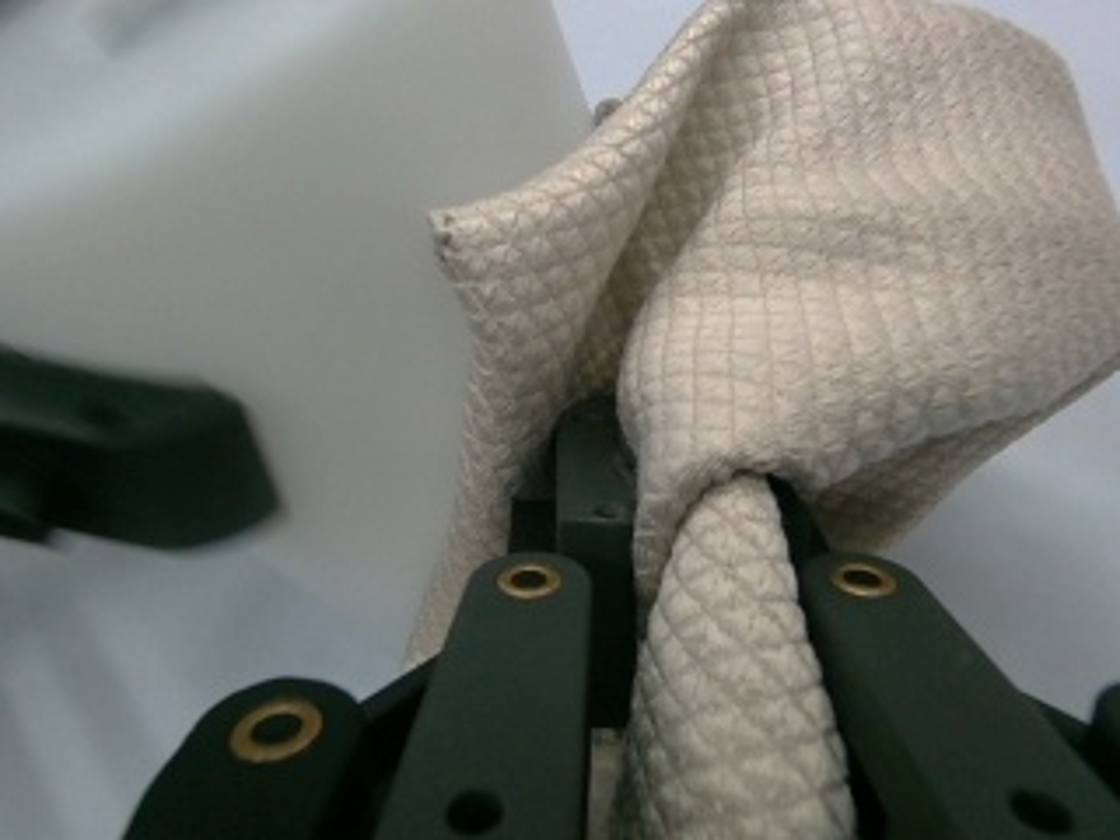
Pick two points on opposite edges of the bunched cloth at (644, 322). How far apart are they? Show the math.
Real size ≈ 7.3 cm
Edge pixels: (453, 207), (939, 499)
Size in pixels = sqrt((939 - 453)^2 + (499 - 207)^2) = 567 px
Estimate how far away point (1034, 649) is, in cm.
12.3
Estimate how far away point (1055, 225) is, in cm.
8.9
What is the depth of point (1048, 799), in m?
0.049
